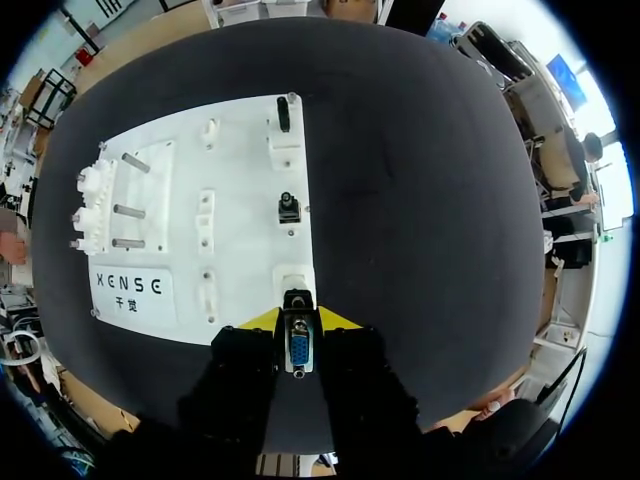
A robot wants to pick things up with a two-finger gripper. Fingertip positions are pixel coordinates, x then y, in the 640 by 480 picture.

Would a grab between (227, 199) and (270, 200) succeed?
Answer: No

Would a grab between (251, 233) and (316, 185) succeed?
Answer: Yes

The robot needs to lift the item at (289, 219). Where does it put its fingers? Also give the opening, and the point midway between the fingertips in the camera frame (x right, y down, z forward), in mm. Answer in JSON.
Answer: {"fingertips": [[266, 211], [312, 211]], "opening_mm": 38, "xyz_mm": [-15, -18, 175]}

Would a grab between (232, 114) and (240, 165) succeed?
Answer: No

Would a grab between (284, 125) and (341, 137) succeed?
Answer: No

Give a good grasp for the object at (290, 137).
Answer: [[262, 124], [305, 127]]

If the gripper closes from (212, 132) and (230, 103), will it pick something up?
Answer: No

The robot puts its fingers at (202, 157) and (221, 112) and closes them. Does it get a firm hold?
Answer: Yes

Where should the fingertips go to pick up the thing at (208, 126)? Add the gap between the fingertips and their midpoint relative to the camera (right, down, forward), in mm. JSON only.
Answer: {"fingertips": [[199, 131], [225, 137]], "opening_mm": 34, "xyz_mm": [-98, -101, 181]}

